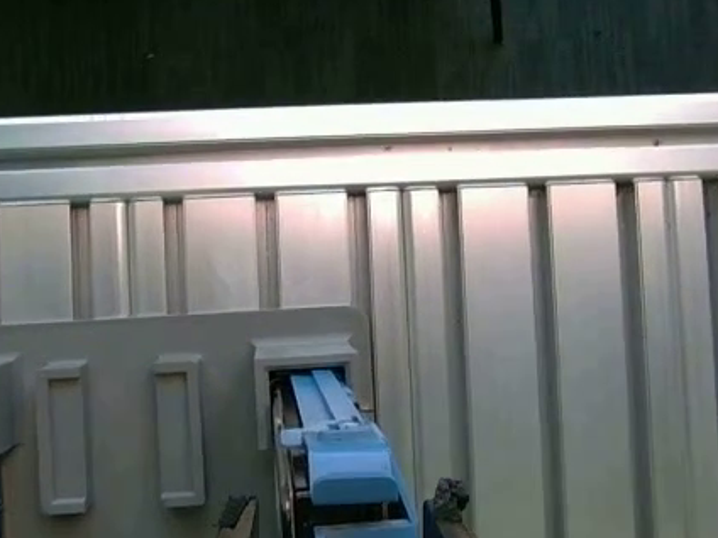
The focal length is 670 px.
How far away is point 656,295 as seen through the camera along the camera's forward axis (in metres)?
0.307

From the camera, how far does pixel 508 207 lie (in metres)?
0.299

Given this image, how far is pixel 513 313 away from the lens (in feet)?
0.979

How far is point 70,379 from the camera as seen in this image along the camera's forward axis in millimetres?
261

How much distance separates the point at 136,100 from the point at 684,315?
3.119ft

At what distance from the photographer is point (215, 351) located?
0.900 feet

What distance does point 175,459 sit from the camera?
26.6 cm

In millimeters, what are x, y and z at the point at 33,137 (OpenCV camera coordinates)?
(-139, -56, 272)

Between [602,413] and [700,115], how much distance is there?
139mm

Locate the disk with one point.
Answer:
(329,423)

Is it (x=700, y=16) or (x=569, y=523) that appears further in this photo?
(x=700, y=16)

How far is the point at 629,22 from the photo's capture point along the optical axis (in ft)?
3.850

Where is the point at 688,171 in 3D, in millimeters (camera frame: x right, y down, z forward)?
(146, -44, 309)

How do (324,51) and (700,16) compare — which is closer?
(324,51)

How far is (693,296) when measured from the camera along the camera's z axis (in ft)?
1.011

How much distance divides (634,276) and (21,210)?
0.269 meters

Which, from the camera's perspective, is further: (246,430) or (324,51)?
(324,51)

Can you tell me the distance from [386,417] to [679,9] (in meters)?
1.168
